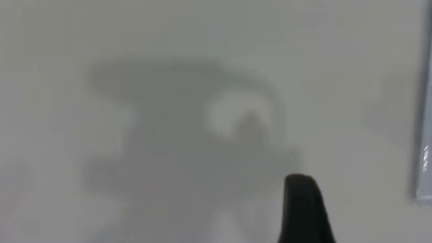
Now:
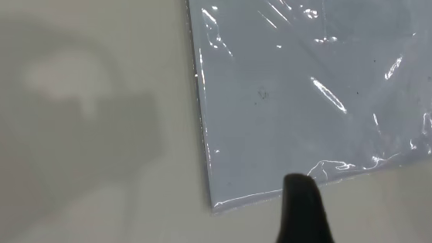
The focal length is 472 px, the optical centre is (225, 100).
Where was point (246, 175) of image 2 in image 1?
out of view
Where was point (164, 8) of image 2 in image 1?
[407, 6]
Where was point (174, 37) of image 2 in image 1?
[411, 33]
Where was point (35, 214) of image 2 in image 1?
[264, 153]
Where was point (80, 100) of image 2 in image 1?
[319, 69]
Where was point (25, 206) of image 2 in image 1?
[258, 144]
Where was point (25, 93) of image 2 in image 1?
[279, 53]
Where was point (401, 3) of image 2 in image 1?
out of view
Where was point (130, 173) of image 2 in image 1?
[347, 144]
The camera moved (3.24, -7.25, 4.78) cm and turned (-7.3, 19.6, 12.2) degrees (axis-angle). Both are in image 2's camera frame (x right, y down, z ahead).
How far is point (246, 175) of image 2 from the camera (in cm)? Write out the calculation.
Match in image 1: out of view, so can't triangulate
Estimated depth ≈ 37.3 cm
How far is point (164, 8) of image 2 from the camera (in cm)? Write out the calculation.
Match in image 1: (407, 6)
Lens distortion: small
Corrected for the turn = (407, 6) rotated by (7.3, -19.6, -12.2) degrees = (212, -70)
Parallax in y = -70 − 8 = -78 px
Pixels from centre = -70 − 100 = -170 px
Depth = (focal length × move down − pixels from centre × move ahead) / parallax = (472 × (-7.25) − (-170) × 4.78) / (-78) = (-3422 − (-812.6)) / (-78) = -2609.4 / (-78) = 33.5 cm
